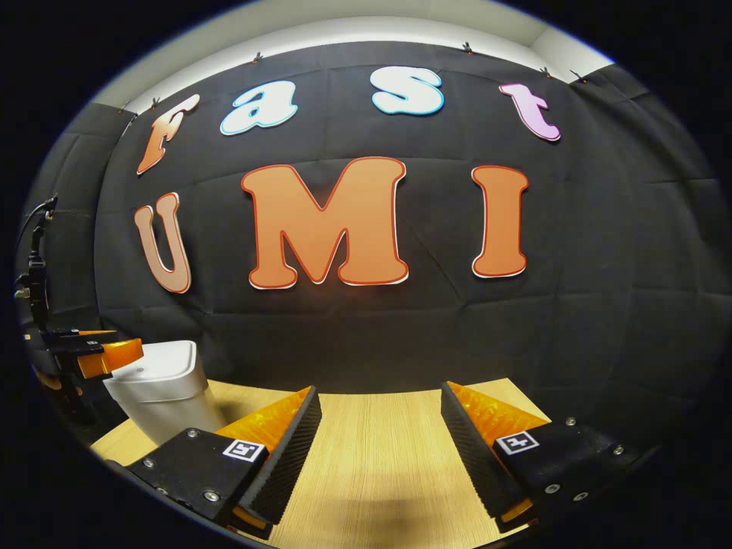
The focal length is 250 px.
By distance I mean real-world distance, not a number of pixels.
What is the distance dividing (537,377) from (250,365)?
95.1cm

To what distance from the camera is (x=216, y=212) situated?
0.539 metres

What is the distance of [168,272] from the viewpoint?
57.1 cm

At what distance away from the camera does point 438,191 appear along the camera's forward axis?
53.7 centimetres

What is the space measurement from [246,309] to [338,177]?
1.448 ft

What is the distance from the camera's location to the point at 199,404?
0.313 meters

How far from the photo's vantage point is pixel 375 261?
1.864 feet

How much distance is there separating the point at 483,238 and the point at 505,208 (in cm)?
11.1

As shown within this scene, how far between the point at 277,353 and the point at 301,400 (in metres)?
0.562

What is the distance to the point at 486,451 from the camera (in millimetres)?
62

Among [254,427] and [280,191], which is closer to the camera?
[254,427]

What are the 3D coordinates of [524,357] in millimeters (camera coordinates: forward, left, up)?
(631, -504, -297)

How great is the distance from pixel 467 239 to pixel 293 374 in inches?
24.57

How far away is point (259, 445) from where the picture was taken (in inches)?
2.67

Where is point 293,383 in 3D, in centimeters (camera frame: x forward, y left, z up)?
(65.0, 21.5, -36.2)

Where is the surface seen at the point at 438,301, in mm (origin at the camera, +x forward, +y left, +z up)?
(593, -178, -75)

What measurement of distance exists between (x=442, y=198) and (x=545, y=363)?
70.2 cm

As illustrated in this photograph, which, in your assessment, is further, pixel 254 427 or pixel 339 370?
pixel 339 370

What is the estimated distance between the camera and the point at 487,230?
554 mm

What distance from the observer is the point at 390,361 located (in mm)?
630

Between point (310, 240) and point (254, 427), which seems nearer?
point (254, 427)
